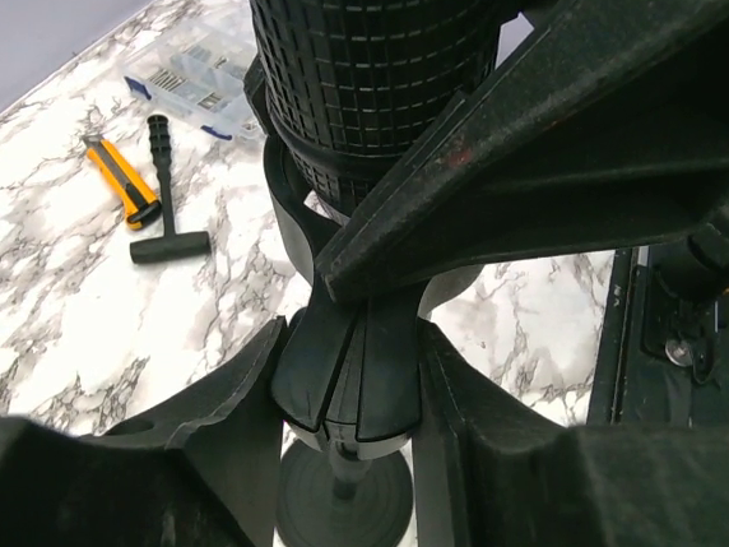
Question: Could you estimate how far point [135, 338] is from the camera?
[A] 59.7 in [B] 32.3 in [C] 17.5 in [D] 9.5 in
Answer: [C] 17.5 in

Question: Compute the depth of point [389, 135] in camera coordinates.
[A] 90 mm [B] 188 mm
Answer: [A] 90 mm

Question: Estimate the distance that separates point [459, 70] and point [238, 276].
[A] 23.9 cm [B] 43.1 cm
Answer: [B] 43.1 cm

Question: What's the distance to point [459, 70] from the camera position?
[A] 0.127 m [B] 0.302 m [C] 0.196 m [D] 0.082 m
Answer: [D] 0.082 m

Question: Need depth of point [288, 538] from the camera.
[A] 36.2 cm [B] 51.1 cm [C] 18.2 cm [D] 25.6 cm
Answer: [A] 36.2 cm

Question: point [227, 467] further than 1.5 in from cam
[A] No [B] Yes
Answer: [B] Yes

